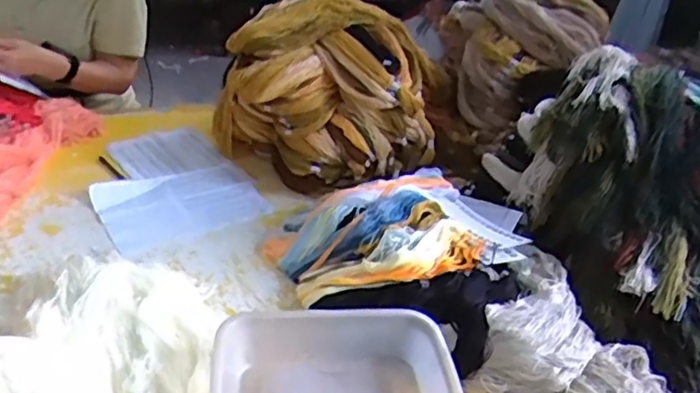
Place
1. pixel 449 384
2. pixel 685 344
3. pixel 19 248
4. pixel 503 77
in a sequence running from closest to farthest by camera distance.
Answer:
pixel 449 384 < pixel 685 344 < pixel 19 248 < pixel 503 77

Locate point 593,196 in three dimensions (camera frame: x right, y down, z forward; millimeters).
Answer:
(423, 0, 1067)

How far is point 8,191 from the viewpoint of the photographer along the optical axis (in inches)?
43.69

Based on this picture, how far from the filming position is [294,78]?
118.5 cm

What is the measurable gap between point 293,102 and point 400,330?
0.537 m

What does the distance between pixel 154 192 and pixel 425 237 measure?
557 mm

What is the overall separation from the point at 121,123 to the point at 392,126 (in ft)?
2.214

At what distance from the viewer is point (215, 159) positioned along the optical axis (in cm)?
138.3

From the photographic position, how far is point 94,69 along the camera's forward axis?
4.992ft

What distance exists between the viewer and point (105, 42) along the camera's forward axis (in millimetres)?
1584

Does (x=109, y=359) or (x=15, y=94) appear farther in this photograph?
(x=15, y=94)

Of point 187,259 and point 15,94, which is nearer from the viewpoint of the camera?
point 187,259

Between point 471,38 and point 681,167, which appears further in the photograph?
point 471,38

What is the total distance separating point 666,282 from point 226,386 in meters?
0.672

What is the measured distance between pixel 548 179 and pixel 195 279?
2.052 feet

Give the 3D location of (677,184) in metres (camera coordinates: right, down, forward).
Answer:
(0.555, -0.020, 1.038)

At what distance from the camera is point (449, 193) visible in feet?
3.750

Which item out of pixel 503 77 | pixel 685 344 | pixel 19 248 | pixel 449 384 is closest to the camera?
pixel 449 384

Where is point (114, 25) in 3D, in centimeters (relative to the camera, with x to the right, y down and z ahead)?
(-58.8, -42.9, 157.2)

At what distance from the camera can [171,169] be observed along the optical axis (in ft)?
4.398

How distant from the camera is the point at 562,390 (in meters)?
0.823

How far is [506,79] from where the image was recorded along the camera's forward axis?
55.81 inches

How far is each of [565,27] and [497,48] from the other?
0.196 meters
